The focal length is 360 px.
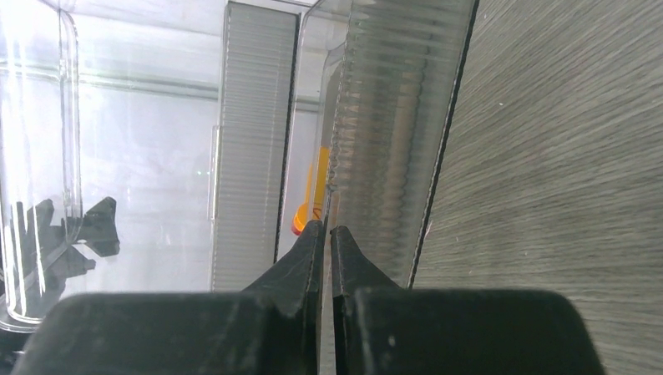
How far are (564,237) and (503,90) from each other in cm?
9.0

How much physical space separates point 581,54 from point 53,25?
1.341 feet

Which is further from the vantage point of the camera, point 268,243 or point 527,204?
point 268,243

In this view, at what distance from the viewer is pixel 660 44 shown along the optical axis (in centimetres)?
12.4

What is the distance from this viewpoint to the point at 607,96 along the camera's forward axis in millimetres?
141

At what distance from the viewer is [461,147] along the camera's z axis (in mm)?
239

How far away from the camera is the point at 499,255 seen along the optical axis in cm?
19.4

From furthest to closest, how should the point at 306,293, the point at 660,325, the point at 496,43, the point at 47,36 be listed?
the point at 47,36, the point at 496,43, the point at 660,325, the point at 306,293

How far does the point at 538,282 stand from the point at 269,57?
21.4 cm

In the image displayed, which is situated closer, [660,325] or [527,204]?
[660,325]

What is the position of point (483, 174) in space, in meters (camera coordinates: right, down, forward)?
(0.091, -0.007, 0.214)

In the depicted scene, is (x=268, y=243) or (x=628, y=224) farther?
(x=268, y=243)

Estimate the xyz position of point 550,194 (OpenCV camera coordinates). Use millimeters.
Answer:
(101, 3, 164)

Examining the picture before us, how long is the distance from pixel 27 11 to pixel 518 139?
367 mm

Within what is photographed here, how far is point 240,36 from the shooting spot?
24.7 cm

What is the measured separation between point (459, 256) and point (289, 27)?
0.636ft

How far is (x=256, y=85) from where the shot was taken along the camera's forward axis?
25.5 cm

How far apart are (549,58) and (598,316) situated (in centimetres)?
11.7

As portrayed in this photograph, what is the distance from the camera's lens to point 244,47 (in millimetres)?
249

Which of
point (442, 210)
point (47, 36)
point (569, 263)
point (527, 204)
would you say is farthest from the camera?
point (47, 36)

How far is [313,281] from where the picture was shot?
3.42 inches

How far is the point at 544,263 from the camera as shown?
0.164 meters

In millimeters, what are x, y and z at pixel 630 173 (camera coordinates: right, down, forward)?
(110, -5, 130)
